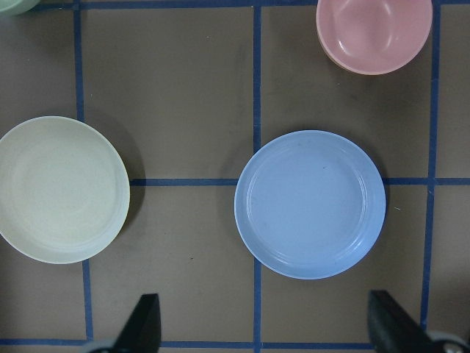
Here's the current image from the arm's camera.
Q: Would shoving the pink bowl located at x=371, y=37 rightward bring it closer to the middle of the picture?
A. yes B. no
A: B.
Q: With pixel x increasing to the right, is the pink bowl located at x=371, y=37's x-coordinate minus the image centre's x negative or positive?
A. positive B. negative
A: A.
